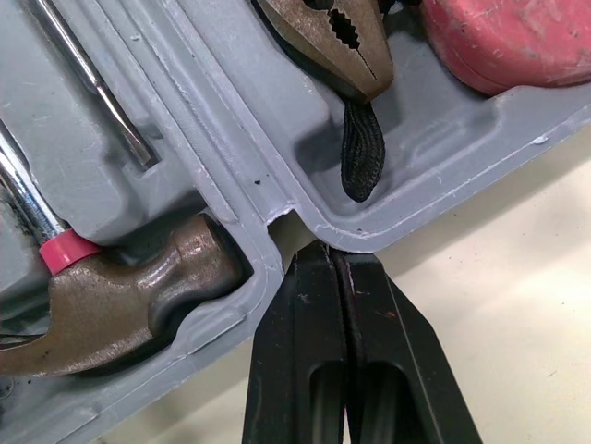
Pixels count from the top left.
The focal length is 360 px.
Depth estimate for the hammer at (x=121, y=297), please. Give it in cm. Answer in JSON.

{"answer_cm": 8.5}

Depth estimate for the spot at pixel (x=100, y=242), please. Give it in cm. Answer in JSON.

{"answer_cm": 9.1}

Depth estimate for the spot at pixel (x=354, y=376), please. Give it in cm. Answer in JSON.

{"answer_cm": 6.1}

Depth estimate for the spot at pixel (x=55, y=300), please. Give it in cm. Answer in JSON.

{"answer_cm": 8.7}

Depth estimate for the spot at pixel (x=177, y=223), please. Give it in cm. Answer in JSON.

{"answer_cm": 9.2}

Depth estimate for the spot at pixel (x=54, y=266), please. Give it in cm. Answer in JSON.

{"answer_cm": 8.9}

